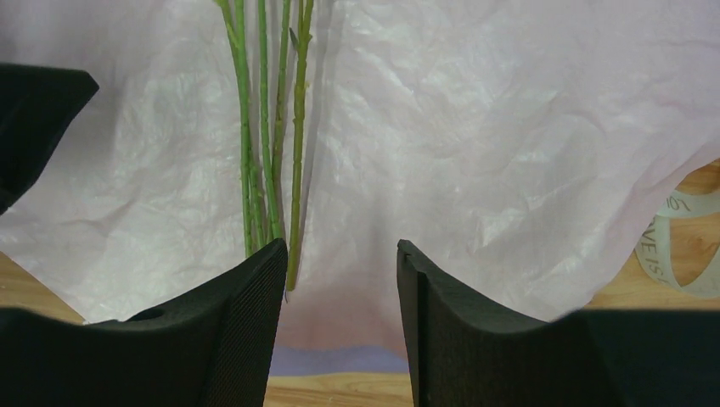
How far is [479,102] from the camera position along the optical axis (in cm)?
24.4

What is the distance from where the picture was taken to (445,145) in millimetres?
248

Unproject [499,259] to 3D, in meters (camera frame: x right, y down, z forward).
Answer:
(0.096, 0.039, 0.243)

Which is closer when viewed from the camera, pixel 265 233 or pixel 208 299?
pixel 208 299

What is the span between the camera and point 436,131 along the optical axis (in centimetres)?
24.9

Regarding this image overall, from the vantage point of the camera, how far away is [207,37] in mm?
253

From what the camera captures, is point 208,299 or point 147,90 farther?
point 147,90

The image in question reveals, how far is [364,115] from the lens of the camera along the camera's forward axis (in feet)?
0.828

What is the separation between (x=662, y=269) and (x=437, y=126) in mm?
173

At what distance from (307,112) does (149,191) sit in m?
0.125

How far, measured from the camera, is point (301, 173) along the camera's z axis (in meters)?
0.242

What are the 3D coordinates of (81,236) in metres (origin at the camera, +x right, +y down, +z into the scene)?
(-0.193, 0.025, 0.254)

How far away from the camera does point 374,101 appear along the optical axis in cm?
25.2

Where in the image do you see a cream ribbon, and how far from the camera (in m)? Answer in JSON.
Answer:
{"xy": [652, 249], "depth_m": 0.238}

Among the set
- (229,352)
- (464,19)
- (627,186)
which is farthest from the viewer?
(464,19)

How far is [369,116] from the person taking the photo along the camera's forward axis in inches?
9.93

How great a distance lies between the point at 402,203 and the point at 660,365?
0.732 feet

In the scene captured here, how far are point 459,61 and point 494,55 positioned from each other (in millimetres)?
23
